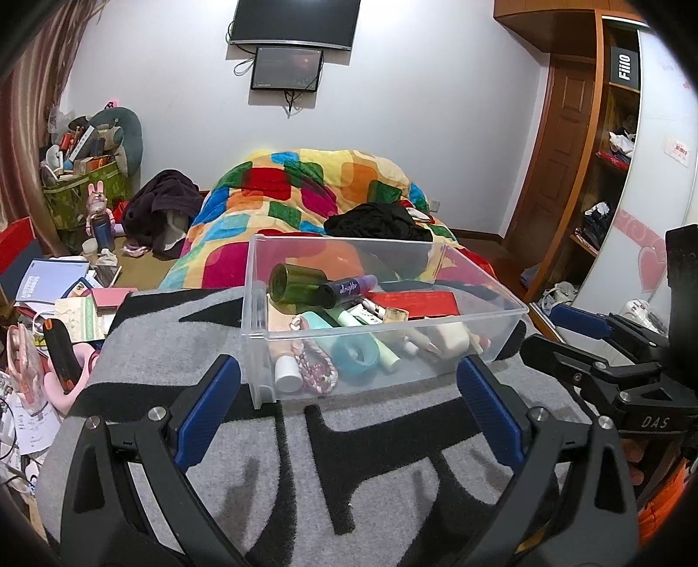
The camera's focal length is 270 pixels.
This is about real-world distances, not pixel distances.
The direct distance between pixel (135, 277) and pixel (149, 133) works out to 49 in.
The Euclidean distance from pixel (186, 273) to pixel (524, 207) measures 99 in.
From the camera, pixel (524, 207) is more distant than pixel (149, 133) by 32 in.
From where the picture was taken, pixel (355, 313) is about 11 in away.
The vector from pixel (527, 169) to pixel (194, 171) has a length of 106 in.
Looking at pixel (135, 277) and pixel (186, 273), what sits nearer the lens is pixel (186, 273).
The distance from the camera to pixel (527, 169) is 74 in.
